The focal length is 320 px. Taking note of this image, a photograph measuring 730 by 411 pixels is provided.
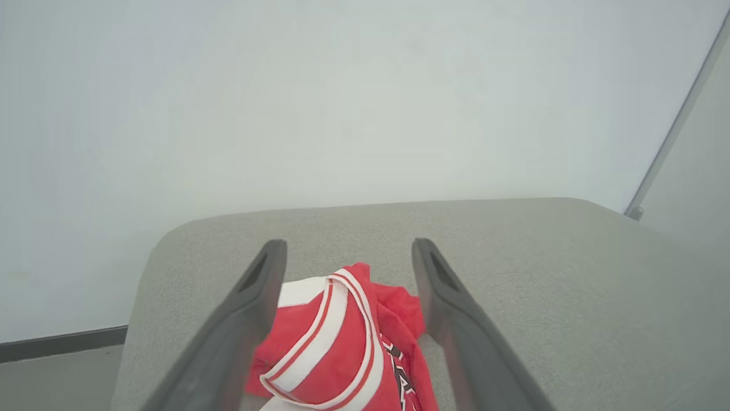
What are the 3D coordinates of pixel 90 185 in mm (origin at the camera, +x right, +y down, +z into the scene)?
(-435, -33, 488)

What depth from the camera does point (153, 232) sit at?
0.55m

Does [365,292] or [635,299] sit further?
[635,299]

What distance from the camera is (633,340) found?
352 millimetres

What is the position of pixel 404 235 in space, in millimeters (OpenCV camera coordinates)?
(60, 45, 474)

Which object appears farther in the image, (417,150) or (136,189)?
(417,150)

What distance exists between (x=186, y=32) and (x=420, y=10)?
35.6cm

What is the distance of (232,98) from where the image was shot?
50.7 centimetres

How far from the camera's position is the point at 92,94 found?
44.2 centimetres

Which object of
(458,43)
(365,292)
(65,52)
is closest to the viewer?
(365,292)

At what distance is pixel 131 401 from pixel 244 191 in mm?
392

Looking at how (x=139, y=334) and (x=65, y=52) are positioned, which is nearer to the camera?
(x=139, y=334)

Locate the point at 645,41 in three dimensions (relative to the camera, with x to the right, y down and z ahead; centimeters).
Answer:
(62.6, -36.6, 71.7)

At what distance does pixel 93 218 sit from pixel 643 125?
4.146 ft

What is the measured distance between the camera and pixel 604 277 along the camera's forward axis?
458 millimetres

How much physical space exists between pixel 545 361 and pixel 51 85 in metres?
0.70

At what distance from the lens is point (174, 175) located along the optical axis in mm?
526

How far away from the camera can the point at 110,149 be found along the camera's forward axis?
478mm

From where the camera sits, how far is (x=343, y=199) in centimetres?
65.0

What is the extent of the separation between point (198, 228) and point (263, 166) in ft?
0.57

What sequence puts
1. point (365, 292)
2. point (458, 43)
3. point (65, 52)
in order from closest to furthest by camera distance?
1. point (365, 292)
2. point (65, 52)
3. point (458, 43)

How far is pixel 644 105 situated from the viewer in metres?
0.81

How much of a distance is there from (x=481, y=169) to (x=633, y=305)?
0.40m
